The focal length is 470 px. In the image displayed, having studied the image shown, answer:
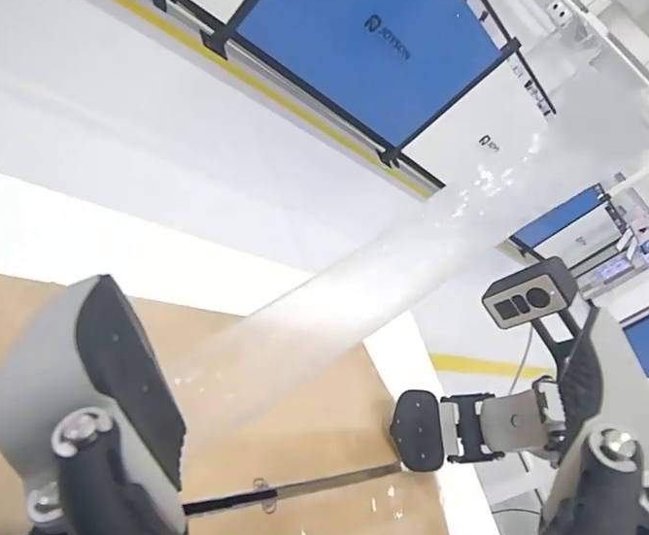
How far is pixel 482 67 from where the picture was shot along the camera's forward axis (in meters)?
2.96

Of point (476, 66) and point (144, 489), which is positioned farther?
point (476, 66)

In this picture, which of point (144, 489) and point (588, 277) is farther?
point (588, 277)

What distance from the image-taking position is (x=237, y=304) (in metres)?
0.56

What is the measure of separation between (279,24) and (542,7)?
477.7 cm

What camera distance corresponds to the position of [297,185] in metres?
2.27

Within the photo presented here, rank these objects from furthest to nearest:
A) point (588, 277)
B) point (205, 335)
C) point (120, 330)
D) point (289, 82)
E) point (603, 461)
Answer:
point (588, 277) → point (289, 82) → point (205, 335) → point (120, 330) → point (603, 461)

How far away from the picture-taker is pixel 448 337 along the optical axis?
2586mm

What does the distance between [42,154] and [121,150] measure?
277 mm

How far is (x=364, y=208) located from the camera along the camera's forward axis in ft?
8.89

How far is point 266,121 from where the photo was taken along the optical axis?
239.6cm

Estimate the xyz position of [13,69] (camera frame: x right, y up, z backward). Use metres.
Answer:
(-0.912, 0.580, -1.403)

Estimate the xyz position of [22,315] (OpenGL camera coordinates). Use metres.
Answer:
(-0.139, -0.022, -0.218)

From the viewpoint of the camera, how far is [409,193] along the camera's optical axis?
11.113 feet

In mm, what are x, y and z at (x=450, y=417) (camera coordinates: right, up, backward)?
(94, -112, -334)

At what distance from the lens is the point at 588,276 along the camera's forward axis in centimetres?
579.6

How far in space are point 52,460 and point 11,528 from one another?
134 mm

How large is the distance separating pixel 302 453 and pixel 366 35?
8.812 feet

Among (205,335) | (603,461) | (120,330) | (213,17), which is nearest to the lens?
(603,461)

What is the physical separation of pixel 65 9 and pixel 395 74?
1773mm

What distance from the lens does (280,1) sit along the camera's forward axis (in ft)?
7.59

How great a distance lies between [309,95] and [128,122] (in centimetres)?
138.4

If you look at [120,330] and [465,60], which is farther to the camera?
[465,60]
